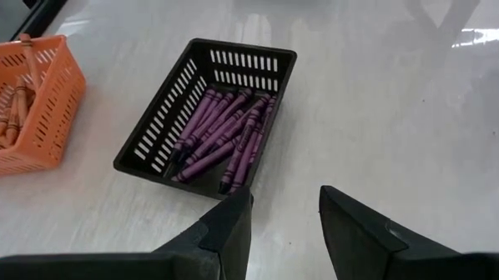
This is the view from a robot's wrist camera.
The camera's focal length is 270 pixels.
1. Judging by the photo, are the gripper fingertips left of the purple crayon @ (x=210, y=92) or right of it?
right
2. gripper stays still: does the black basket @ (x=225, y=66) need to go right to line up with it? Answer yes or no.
yes
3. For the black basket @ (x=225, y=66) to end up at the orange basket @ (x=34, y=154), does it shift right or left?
left
